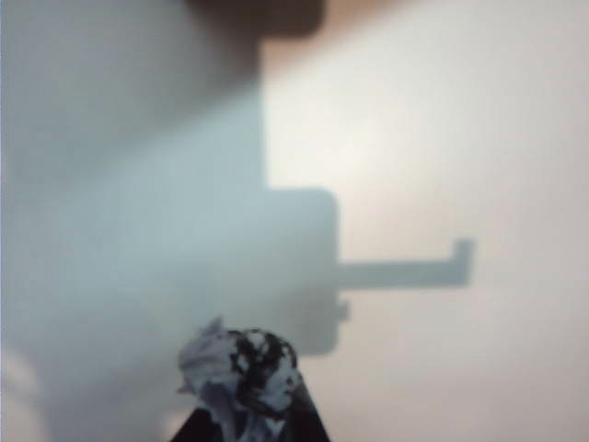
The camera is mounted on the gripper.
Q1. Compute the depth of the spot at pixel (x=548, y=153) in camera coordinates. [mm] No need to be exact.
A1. about 137 mm

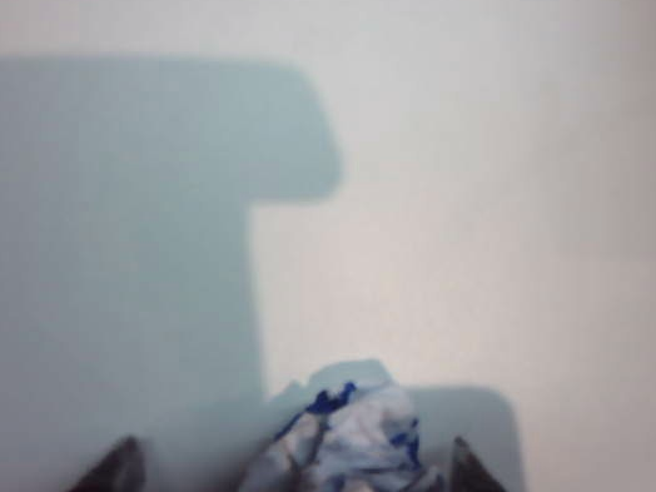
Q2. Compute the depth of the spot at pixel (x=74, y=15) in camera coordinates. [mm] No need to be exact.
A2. about 114 mm

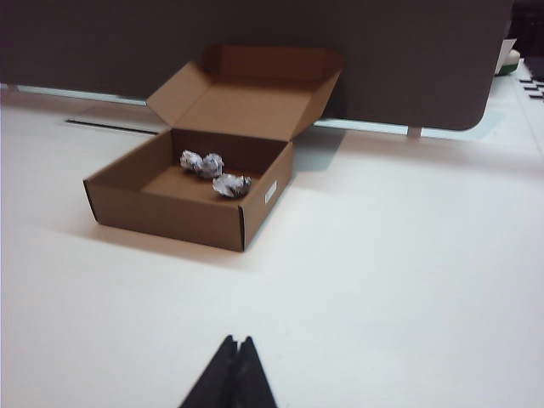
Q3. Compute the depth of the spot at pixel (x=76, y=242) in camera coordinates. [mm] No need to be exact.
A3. about 454 mm

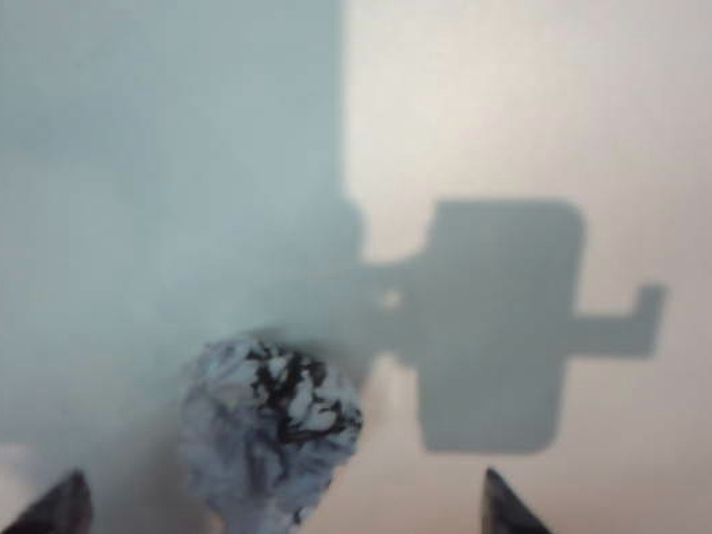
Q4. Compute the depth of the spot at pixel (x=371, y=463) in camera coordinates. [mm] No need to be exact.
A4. about 158 mm

